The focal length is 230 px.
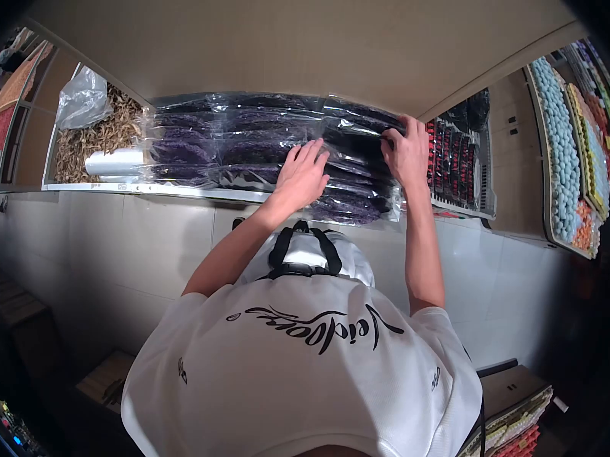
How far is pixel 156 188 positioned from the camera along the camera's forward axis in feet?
1.902

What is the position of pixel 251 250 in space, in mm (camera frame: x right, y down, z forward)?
(-97, 40, 411)

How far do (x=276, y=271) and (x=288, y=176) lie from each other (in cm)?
18.1

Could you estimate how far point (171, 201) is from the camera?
1.559 metres

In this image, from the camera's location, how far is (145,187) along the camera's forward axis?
58.3cm

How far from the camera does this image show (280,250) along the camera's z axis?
0.493 m

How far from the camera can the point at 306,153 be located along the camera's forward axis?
0.453 metres

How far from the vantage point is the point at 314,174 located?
0.432 meters

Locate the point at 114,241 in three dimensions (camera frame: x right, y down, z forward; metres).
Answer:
(-1.814, 0.094, 1.682)

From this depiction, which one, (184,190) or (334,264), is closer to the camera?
(334,264)

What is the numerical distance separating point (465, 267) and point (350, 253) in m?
1.916

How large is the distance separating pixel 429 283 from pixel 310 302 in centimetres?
24.5

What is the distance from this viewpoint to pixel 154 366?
6.60 inches

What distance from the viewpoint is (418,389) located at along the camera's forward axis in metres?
0.168

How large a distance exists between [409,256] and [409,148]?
0.207 meters

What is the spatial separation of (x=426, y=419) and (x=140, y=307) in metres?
2.469

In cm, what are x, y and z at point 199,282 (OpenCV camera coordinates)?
(-18.4, 9.2, 37.0)

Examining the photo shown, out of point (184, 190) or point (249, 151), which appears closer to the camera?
point (249, 151)

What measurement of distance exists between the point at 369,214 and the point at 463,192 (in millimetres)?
303

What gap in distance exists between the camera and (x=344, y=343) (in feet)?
0.766
